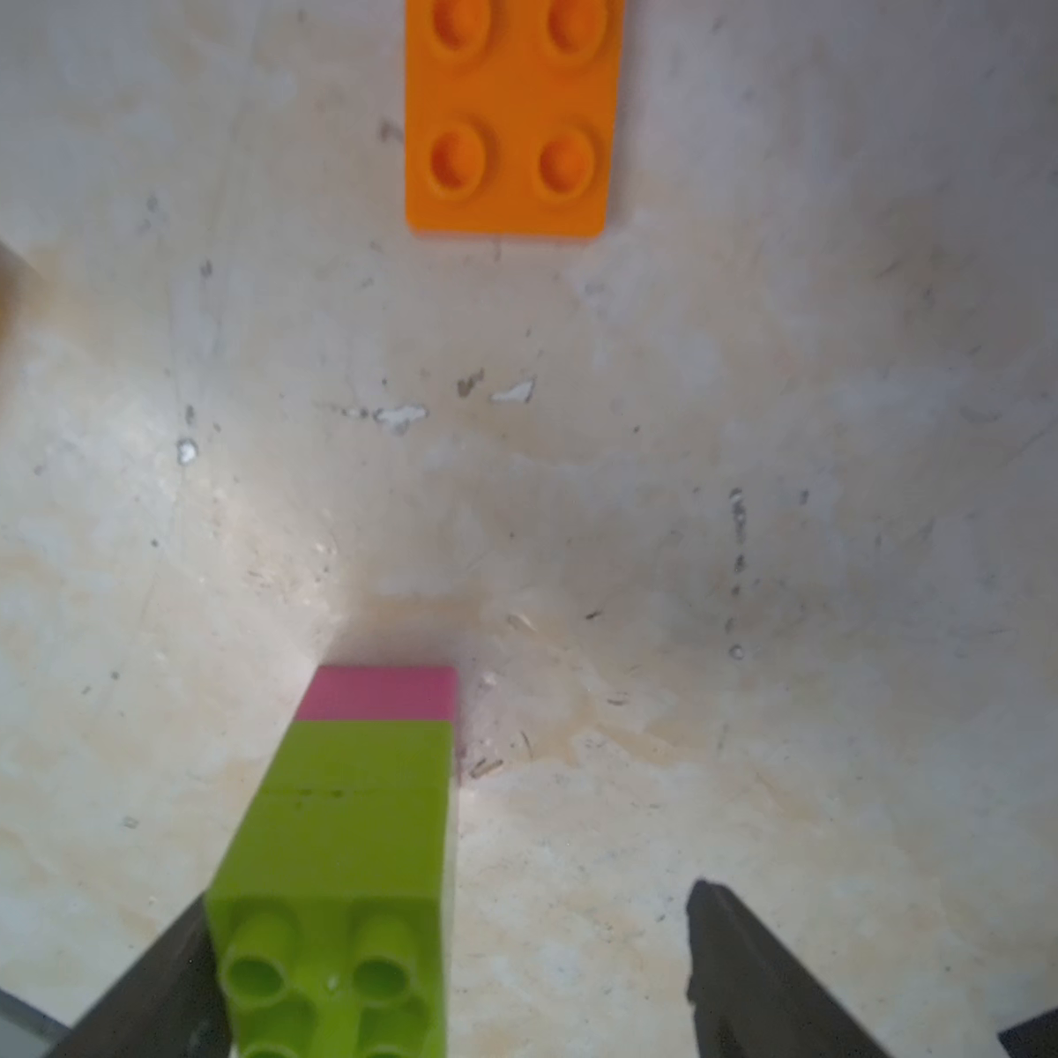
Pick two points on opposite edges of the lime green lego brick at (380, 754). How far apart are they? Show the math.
Physical span ≈ 3.0 cm
Endpoints: (275, 757), (453, 752)
Span in the image = √((453 − 275)² + (757 − 752)²) = 178 px
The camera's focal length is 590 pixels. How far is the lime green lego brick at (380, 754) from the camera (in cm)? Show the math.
Depth = focal length × physical span / span in the image = 590 × 3.0 / 178 = 9.9 cm
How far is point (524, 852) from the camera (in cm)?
14.8
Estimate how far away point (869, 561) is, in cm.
12.1
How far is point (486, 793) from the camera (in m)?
0.143
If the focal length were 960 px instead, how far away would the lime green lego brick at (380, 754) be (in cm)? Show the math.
Depth = focal length × physical span / span in the image = 960 × 3.0 / 178 = 16.2 cm
